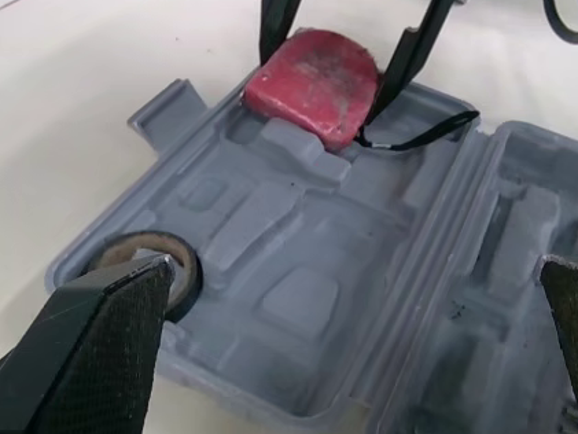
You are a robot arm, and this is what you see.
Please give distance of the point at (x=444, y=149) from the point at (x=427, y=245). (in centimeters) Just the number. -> 6.7
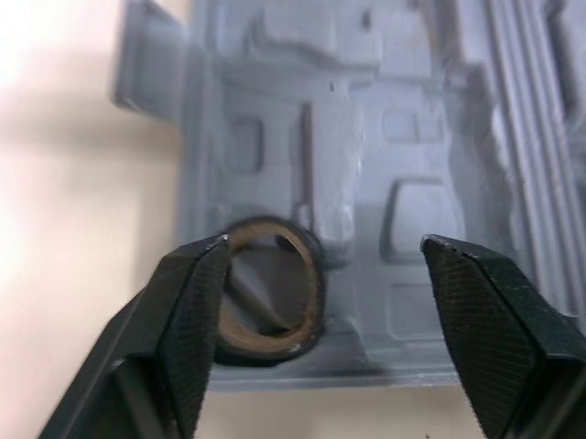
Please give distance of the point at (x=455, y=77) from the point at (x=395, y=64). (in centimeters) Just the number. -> 2.5
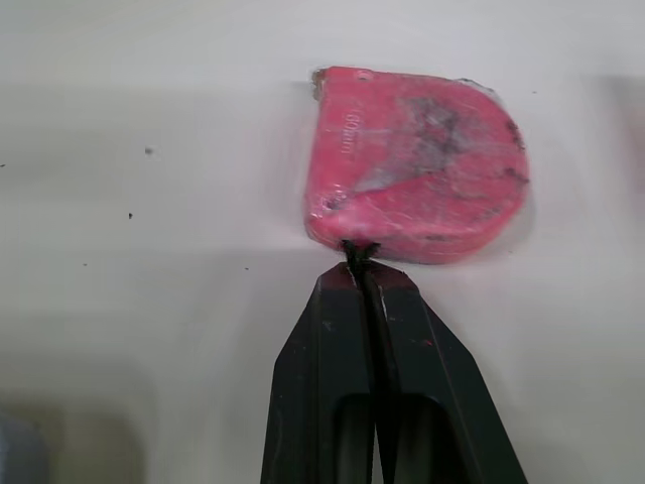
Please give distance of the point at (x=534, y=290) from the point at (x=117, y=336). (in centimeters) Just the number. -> 10.1
